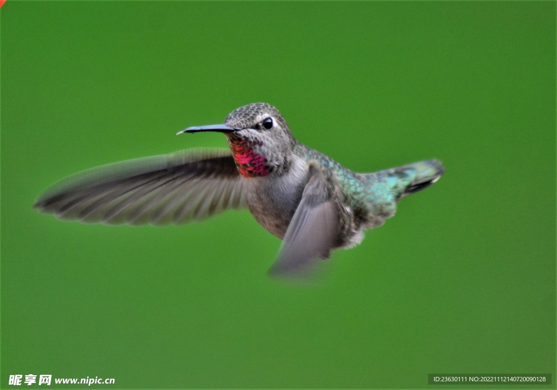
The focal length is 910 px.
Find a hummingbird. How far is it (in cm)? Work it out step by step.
Position in the image: (251, 183)
Opposite edges: (44, 192), (432, 183)
Apparent span = √((432 - 44)² + (192 - 183)²) = 388 px
Actual span ≈ 9.3 cm
Distance from the camera = focal length × actual span / apparent span = 910 × 9.3 / 388 = 21.8 cm
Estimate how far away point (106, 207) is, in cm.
22.4
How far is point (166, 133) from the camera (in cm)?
31.5
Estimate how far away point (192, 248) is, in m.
0.310
